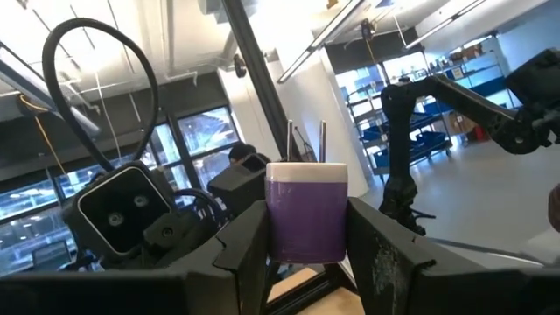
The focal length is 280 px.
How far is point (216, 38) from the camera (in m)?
3.819
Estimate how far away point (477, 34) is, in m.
4.617
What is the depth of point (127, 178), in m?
0.179
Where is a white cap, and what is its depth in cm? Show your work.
Position in the image: (306, 172)
Edges: (266, 171), (346, 173)
Size in pixels = √((346 − 266)² + (173 − 171)²) = 80 px
Physical size ≈ 2.8 cm
Distance from the camera = focal length × physical size ÷ size in pixels = 280 × 2.8 ÷ 80 = 9.8 cm
